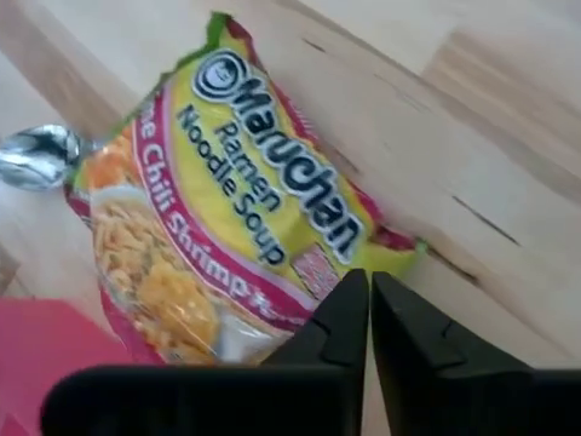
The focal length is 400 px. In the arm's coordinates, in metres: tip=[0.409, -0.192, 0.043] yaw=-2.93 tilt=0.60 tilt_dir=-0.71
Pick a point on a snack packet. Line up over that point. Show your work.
Snack packet: pixel (234, 228)
Going straight down, the gripper lands at: (410, 279)
Error right in the picture ≈ -0.052 m
Error up in the picture ≈ 0.018 m
Picture right, in the arm's axes = (cos(yaw), sin(yaw)) = (cos(-2.93), sin(-2.93)) = (-0.978, -0.210)
Picture up, in the arm's axes = (-sin(yaw), cos(yaw)) = (0.210, -0.978)
Move = error right × picture right + error up × picture up = -0.052 × (-0.978, -0.210) + 0.018 × (0.210, -0.978) = (0.055, -0.007) m
New position = tip + move = (0.409, -0.192) + (0.055, -0.007) = (0.464, -0.199) m
Distance to move = √(0.055² + (-0.007)²) = 0.055 m
Lined up before the move (within 0.02 m)? 0.055 ≥ 0.02, so no
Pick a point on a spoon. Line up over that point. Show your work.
Spoon: pixel (35, 159)
Going straight down, the gripper lands at: (410, 279)
Error right in the picture ≈ -0.199 m
Error up in the picture ≈ 0.063 m
Picture right, in the arm's axes = (cos(yaw), sin(yaw)) = (cos(-2.93), sin(-2.93)) = (-0.978, -0.210)
Picture up, in the arm's axes = (-sin(yaw), cos(yaw)) = (0.210, -0.978)
Move = error right × picture right + error up × picture up = -0.199 × (-0.978, -0.210) + 0.063 × (0.210, -0.978) = (0.208, -0.020) m
New position = tip + move = (0.409, -0.192) + (0.208, -0.020) = (0.617, -0.212) m
Distance to move = √(0.208² + (-0.020)²) = 0.209 m
Lined up before the move (within 0.02 m)? 0.209 ≥ 0.02, so no
